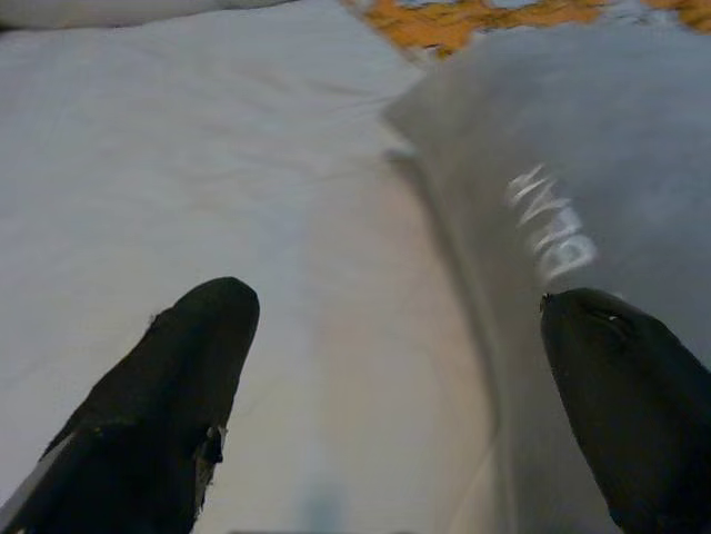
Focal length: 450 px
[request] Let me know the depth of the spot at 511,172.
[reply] The spot at 511,172 sits about 236 mm away.
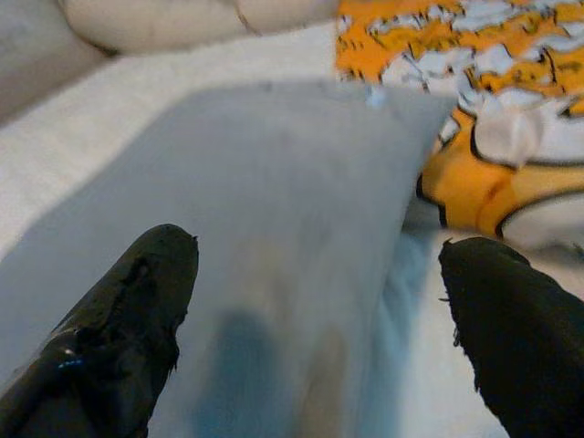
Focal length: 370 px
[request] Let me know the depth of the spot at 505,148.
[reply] The spot at 505,148 sits about 285 mm away.
